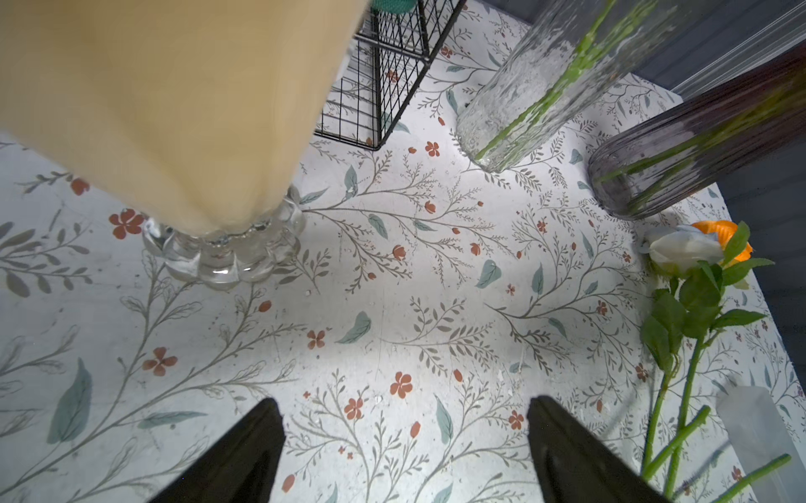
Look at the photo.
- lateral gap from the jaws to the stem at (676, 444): right 26.8 centimeters
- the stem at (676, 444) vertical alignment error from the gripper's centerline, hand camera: down 19.5 centimeters
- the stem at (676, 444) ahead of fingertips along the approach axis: 10.3 centimeters
